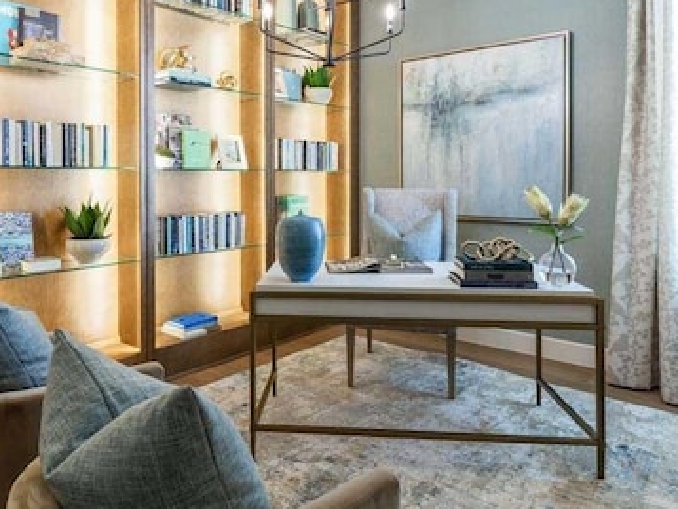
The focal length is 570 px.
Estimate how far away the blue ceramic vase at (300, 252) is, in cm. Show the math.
Endpoints: (300, 212), (300, 283)
Actual size ≈ 28.5 cm
Apparent size = 283 − 212 = 71 px
Distance from the camera = focal length × actual size / apparent size = 570 × 28.5 / 71 = 228.8 cm
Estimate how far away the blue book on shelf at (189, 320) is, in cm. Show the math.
Endpoints: (165, 322), (218, 318)
Actual size ≈ 32.1 cm
Apparent size = √((218 − 165)² + (322 − 318)²) = 53 px
Distance from the camera = focal length × actual size / apparent size = 570 × 32.1 / 53 = 345.2 cm
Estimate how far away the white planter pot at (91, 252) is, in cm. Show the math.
Endpoints: (66, 248), (110, 247)
Actual size ≈ 22.4 cm
Apparent size = √((110 − 66)² + (248 − 247)²) = 44 px
Distance from the camera = focal length × actual size / apparent size = 570 × 22.4 / 44 = 290.2 cm
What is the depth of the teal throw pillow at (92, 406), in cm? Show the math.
Endpoints: (44, 473), (169, 383)
Actual size ≈ 26.5 cm
Apparent size = √((169 − 44)² + (473 − 383)²) = 154 px
Distance from the camera = focal length × actual size / apparent size = 570 × 26.5 / 154 = 98.1 cm
